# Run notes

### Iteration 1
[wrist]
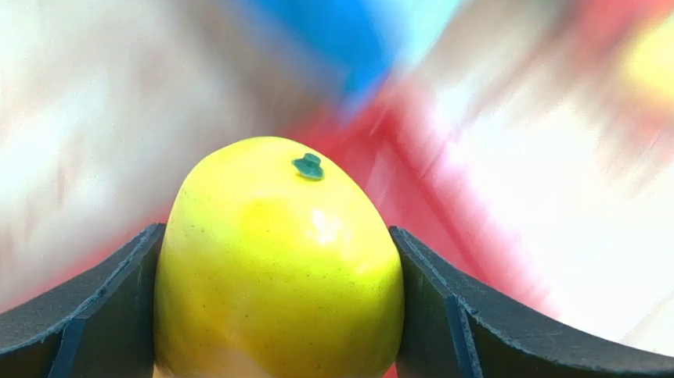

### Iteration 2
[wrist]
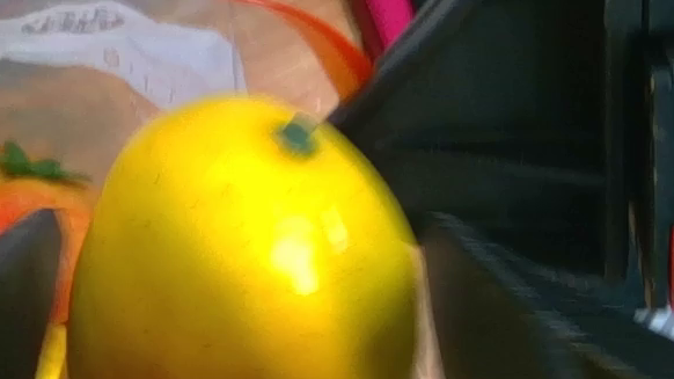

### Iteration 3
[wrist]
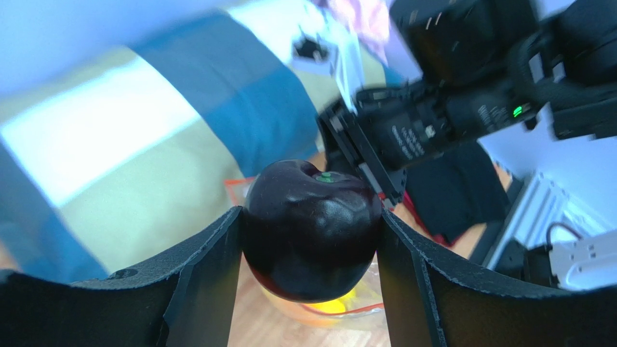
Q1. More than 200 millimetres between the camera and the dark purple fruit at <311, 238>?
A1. No.

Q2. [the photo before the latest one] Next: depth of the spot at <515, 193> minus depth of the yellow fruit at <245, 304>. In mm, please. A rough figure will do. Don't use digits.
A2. Forty-two millimetres.

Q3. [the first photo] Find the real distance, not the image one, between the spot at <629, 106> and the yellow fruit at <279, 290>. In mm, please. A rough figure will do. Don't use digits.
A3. Four hundred forty-six millimetres.

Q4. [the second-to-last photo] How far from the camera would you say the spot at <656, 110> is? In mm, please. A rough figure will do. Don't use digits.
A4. One hundred twenty-five millimetres.

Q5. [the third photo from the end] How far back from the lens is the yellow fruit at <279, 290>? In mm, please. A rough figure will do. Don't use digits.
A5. One hundred three millimetres.

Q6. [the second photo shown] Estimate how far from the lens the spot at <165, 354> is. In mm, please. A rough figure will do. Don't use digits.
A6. One hundred twenty-three millimetres.

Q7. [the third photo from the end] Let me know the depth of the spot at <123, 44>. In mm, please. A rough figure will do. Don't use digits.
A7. Three hundred eighty millimetres.

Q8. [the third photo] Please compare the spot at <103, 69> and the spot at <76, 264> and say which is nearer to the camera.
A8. The spot at <76, 264>.

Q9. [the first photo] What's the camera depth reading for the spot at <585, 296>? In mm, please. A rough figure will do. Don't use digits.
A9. Four hundred forty-three millimetres.

